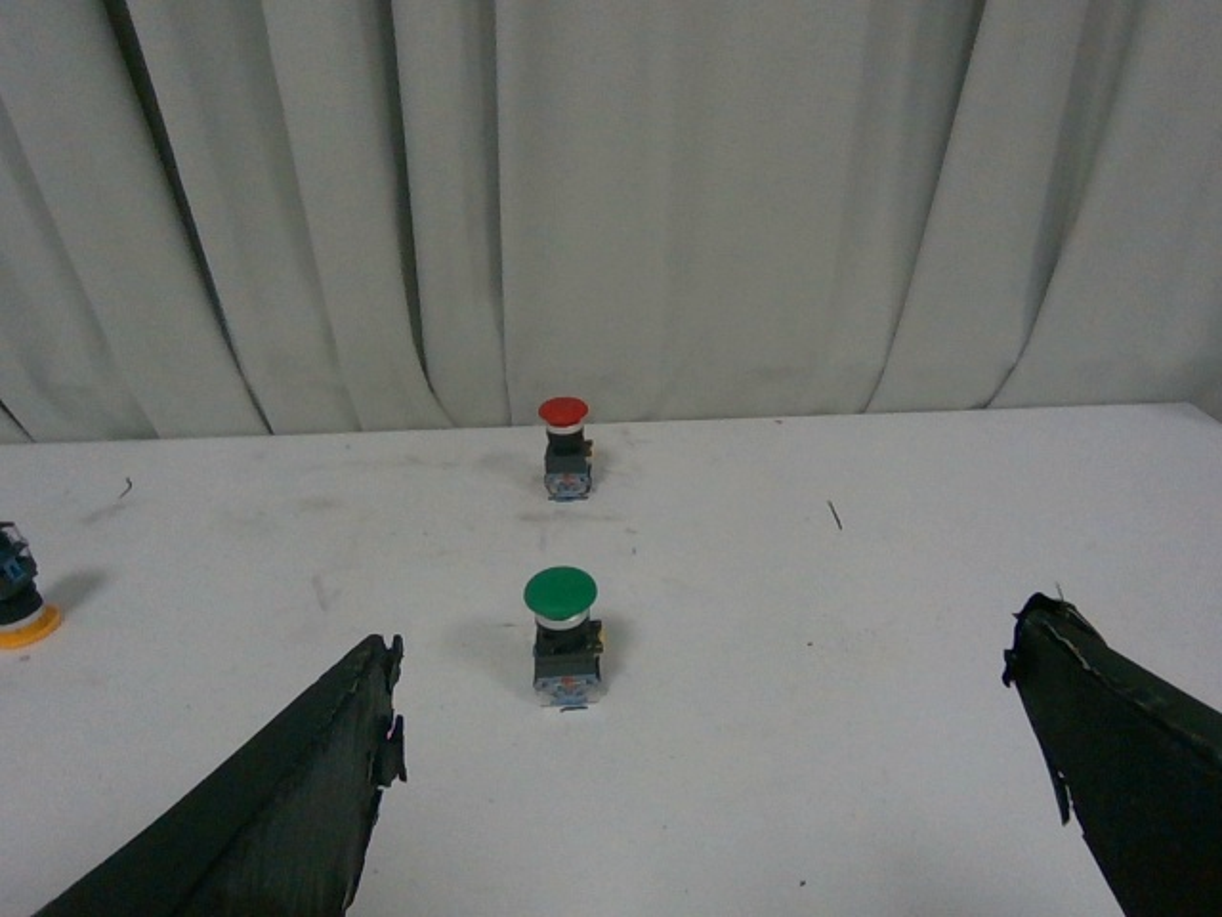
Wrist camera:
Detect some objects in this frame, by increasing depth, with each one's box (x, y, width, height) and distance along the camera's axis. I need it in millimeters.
- green push button: [523, 567, 75, 54]; 395 mm
- red push button: [538, 397, 50, 31]; 577 mm
- gray curtain: [0, 0, 1222, 441]; 581 mm

